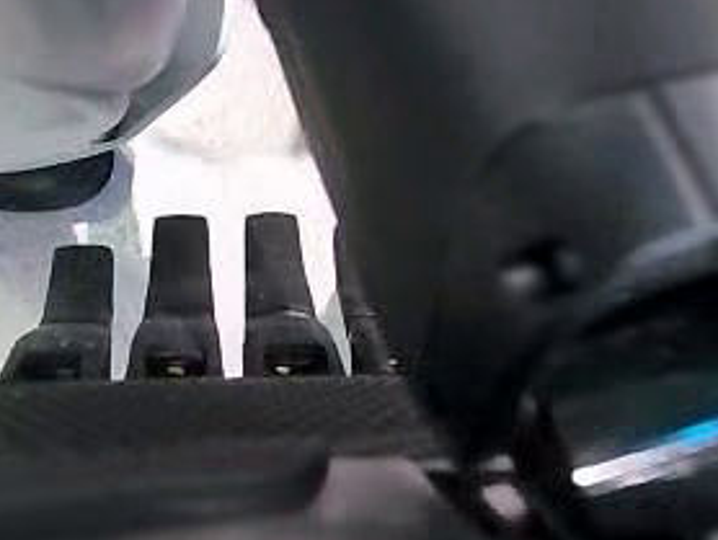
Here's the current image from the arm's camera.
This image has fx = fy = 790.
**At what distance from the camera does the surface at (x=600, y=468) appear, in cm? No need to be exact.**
6cm.

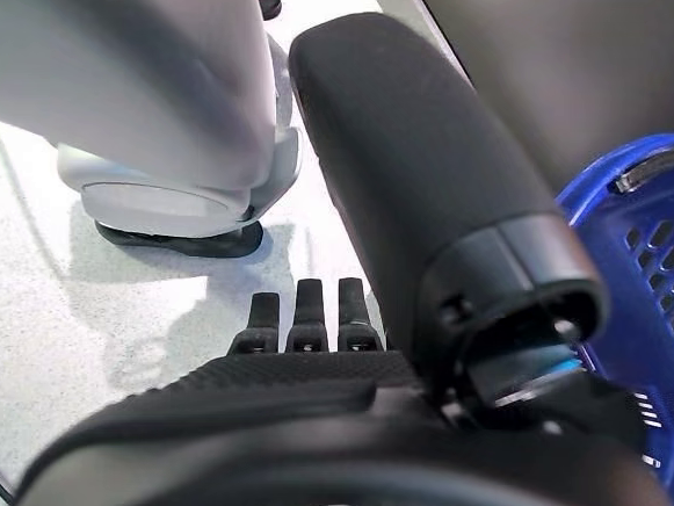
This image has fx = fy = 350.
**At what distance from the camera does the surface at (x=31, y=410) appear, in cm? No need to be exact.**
40cm.

